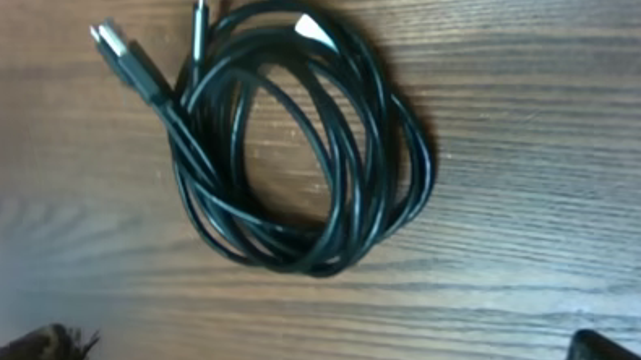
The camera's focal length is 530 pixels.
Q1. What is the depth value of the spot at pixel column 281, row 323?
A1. Looks like 28.8 cm.

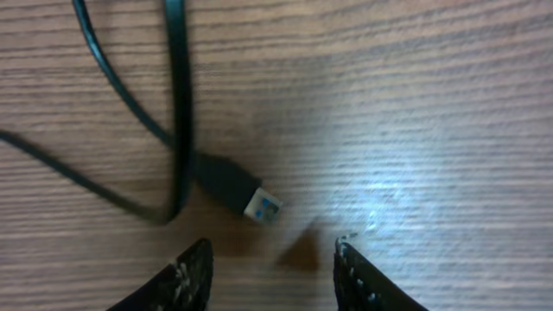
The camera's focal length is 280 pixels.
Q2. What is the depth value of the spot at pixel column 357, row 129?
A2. Looks like 12.9 cm.

